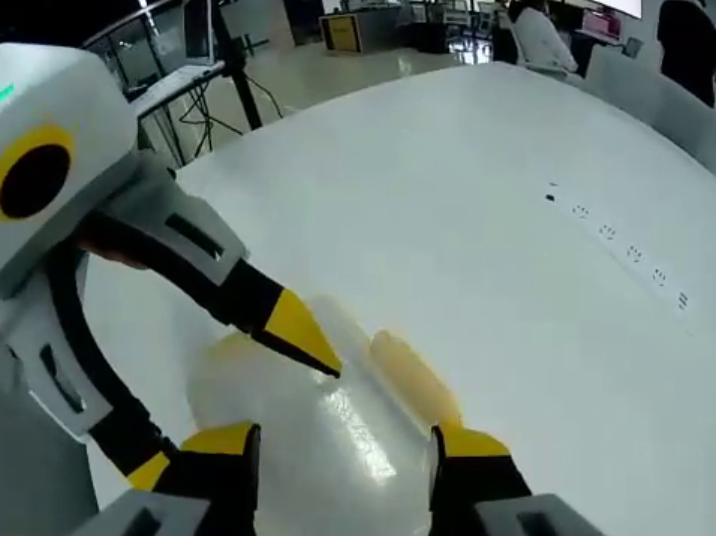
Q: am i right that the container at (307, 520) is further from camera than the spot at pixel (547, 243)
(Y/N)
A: N
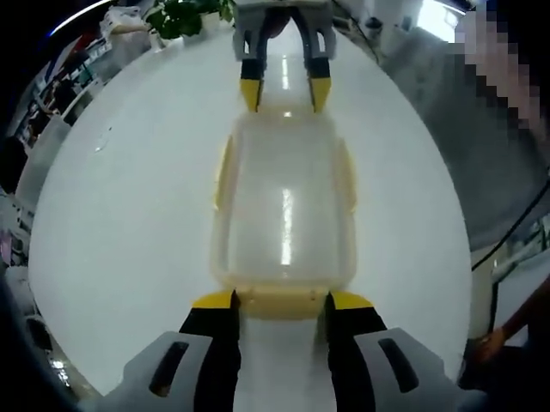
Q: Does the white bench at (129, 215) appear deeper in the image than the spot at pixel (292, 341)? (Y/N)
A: Y
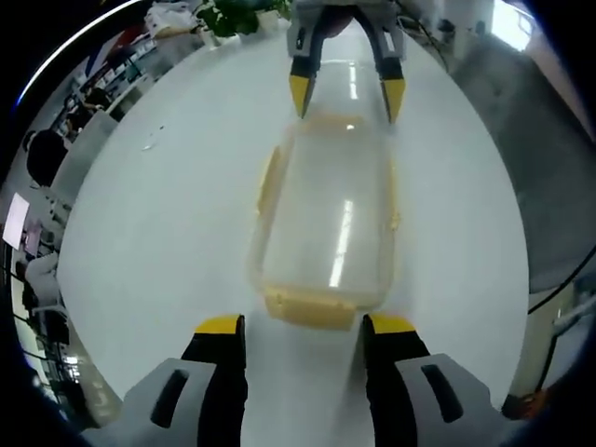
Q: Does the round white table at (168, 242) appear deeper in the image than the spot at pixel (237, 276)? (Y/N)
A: Y
